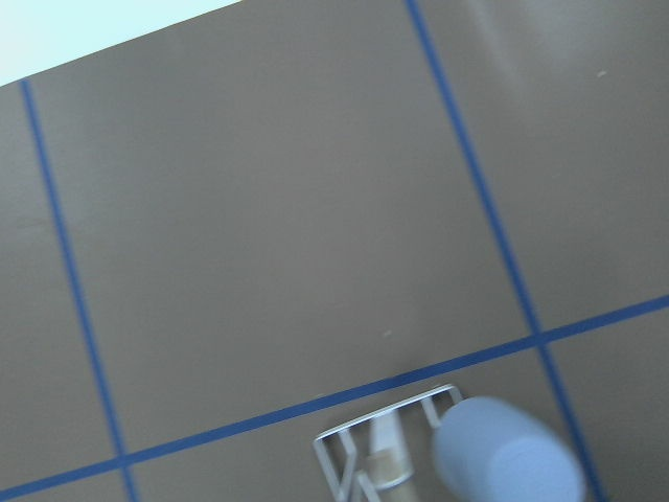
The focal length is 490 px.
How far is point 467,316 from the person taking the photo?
43.7cm

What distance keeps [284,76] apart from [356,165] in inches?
4.50

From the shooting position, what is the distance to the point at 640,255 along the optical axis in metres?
0.427

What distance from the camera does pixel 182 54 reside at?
1.596 feet

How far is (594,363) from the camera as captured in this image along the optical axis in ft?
1.389

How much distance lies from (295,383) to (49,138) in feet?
1.147

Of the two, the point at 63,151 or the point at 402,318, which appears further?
the point at 63,151

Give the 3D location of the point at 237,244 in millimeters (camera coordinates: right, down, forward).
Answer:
(-92, -8, 464)

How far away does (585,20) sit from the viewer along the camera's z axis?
0.450 m

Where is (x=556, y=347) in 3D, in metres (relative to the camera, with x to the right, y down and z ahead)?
(0.196, 0.084, 0.428)

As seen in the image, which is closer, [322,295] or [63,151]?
[322,295]

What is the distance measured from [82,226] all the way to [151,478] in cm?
25.1

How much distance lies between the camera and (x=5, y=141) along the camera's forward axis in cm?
49.7

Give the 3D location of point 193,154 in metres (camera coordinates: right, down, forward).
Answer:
(-0.138, -0.097, 0.476)

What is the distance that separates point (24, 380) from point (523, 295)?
0.481m

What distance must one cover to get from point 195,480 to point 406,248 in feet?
0.948

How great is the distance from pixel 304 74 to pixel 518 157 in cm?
21.8

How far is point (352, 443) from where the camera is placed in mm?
434

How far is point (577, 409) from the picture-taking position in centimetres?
42.2

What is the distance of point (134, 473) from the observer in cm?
45.4

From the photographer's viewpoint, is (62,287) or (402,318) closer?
(402,318)
